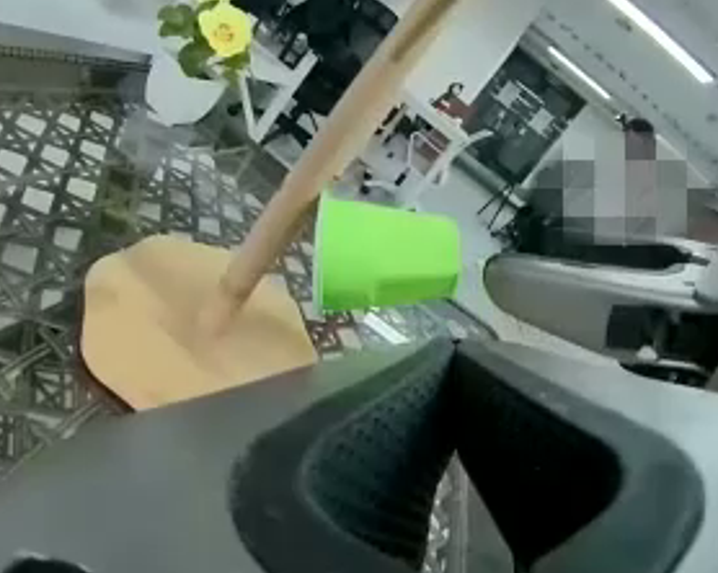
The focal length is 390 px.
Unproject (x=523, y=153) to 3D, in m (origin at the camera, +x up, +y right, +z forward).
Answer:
(1.443, 1.842, 3.954)

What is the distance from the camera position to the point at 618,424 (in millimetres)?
66

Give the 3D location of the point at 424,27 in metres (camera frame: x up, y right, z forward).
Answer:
(0.120, 0.027, 0.152)

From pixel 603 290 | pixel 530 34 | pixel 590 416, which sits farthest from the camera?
pixel 530 34

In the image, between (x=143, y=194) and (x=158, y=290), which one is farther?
(x=143, y=194)

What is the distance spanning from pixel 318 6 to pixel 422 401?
1.070 metres

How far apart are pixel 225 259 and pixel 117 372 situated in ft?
0.433

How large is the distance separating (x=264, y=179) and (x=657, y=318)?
46.2 centimetres

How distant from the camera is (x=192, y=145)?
0.442m

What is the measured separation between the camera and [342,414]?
0.082 m

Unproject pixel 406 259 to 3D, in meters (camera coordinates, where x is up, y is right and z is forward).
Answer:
(0.014, 0.025, 0.207)

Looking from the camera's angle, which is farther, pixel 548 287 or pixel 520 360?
pixel 548 287

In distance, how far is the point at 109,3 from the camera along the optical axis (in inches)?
22.26

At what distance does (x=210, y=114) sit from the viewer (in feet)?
1.647

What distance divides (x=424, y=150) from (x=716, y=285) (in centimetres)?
266.0

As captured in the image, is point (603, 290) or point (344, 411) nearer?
point (344, 411)

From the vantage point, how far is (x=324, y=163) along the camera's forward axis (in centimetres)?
19.3

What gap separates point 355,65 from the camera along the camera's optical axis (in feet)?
7.241

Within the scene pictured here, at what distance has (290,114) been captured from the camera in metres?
2.245

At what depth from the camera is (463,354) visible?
0.107m

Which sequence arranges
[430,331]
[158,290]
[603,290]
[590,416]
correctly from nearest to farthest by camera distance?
[590,416] → [603,290] → [158,290] → [430,331]

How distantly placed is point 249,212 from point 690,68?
12.053 feet

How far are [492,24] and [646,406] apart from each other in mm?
4844
